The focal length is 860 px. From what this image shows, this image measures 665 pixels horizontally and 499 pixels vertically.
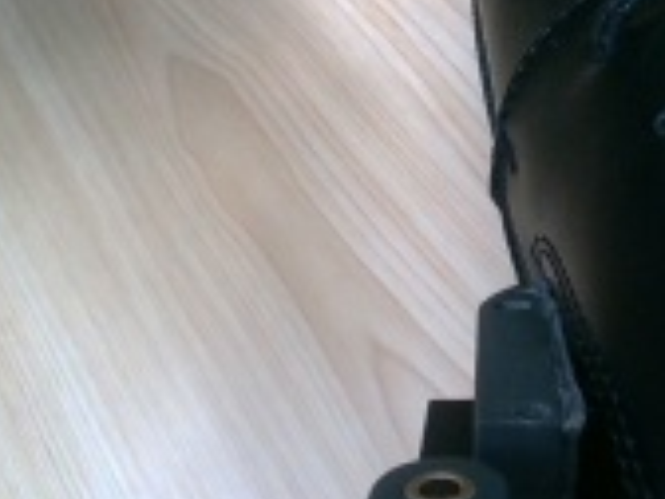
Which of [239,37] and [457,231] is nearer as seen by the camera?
[457,231]

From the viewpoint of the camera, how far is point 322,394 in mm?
224

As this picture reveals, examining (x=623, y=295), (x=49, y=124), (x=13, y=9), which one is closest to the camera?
(x=623, y=295)

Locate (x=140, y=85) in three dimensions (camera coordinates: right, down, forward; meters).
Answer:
(-0.058, -0.052, 0.297)

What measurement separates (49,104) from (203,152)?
70mm

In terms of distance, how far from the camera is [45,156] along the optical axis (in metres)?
0.306

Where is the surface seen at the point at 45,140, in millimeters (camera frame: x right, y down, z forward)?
(-90, -35, 309)

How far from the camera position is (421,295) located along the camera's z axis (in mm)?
220

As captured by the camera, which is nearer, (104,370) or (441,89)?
(441,89)

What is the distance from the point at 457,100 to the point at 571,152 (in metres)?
0.128

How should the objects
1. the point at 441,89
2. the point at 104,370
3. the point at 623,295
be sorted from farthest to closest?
the point at 104,370 → the point at 441,89 → the point at 623,295

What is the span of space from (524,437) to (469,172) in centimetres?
15.5

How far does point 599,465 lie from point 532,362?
1.2cm

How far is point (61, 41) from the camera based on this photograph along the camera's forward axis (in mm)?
323

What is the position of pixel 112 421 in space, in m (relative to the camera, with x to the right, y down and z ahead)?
(-0.059, 0.048, 0.254)

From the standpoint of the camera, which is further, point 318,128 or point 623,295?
point 318,128

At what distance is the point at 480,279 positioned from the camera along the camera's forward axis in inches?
8.39

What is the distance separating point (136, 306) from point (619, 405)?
202 millimetres

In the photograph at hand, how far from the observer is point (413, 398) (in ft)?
0.691

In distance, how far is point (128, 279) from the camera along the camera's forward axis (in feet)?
0.886

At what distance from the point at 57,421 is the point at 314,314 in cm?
8.5

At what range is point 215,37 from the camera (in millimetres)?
288

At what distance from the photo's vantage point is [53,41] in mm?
326
